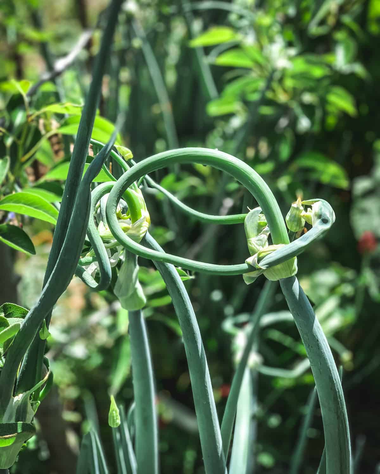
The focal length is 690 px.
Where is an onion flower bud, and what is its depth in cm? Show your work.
Location: (295, 217)
Edge pixels: (293, 232), (298, 197)
Size in pixels = sqrt((298 - 293)^2 + (232 - 197)^2) = 35 px
Physical size: about 2.3 cm
Distance from the camera = focal length * physical size / size in pixels = 690 * 2.3 / 35 = 45.3 cm
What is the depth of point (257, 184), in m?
0.438
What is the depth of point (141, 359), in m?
0.537
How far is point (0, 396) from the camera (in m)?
0.468
